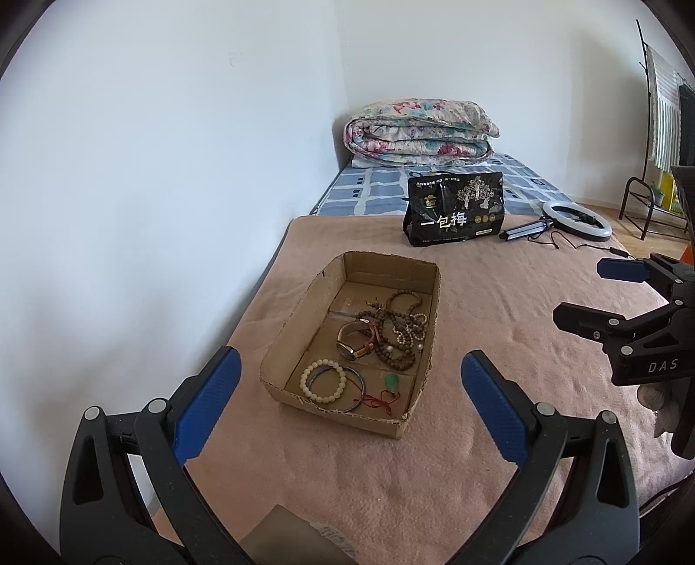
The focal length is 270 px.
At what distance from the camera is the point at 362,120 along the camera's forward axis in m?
1.046

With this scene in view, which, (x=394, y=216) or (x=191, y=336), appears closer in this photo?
(x=191, y=336)

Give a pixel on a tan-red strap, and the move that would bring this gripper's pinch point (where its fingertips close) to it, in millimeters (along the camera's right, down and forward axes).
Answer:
[357, 339], offset (14, 57, 238)

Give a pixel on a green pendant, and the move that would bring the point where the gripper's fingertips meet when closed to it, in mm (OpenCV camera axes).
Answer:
[392, 383], offset (53, 96, 170)

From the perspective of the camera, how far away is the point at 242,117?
1.431 feet

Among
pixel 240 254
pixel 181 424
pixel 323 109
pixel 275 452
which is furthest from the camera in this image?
pixel 323 109

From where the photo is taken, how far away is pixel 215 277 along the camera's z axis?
15.71 inches

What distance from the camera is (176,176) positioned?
300mm

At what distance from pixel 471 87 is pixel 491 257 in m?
1.404

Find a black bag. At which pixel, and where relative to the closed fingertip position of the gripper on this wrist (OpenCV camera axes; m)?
[456, 209], offset (0.232, -0.173, 0.399)

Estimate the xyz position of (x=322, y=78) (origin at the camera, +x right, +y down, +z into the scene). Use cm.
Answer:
(-11.0, -83.8, 92.4)

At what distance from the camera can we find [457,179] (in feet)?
1.636

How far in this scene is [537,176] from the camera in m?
1.010

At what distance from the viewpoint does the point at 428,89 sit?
129.4 cm

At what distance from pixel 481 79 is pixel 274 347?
1.802m

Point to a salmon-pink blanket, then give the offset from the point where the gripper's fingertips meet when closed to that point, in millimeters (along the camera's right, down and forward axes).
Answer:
[500, 313], offset (242, 28, 243)

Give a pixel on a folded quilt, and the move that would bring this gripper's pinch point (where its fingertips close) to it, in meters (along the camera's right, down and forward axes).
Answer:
(419, 133), offset (0.328, -0.678, 0.946)

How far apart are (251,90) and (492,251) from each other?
625 mm

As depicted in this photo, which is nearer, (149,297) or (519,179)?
(149,297)

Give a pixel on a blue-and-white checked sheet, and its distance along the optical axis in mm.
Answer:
(365, 191), 932 mm

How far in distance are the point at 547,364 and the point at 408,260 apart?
26.9 centimetres

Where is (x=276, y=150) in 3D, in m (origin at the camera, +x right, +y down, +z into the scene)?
(-0.177, -0.303, 0.592)

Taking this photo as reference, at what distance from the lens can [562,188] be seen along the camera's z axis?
144.4 cm
